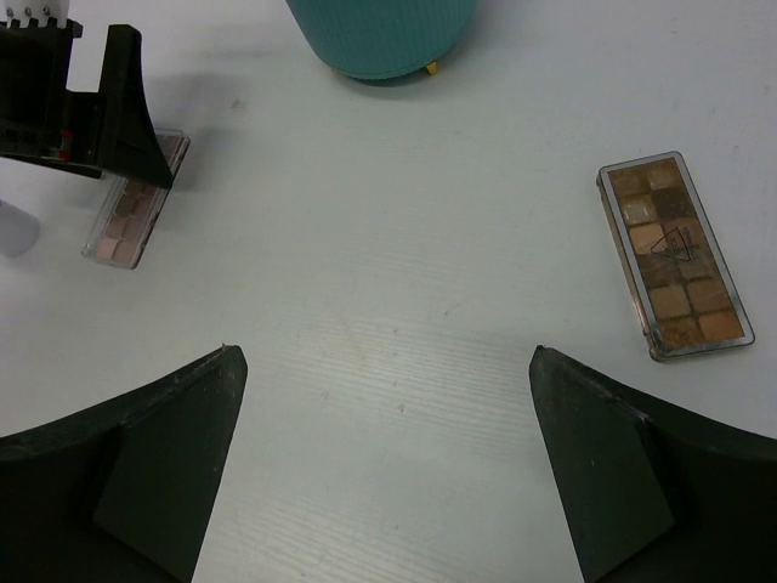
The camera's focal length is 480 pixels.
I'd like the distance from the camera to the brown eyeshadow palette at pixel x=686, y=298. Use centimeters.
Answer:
Somewhere near 27.8 centimeters.
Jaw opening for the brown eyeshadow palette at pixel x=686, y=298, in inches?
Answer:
I'd say 2.2 inches.
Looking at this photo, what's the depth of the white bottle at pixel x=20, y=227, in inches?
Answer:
Roughly 16.5 inches from the viewpoint.
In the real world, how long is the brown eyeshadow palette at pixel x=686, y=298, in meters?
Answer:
I'd put the brown eyeshadow palette at pixel x=686, y=298 at 0.128 meters.
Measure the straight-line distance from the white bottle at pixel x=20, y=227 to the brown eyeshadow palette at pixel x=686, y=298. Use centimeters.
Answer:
I'd say 52.3 centimeters.
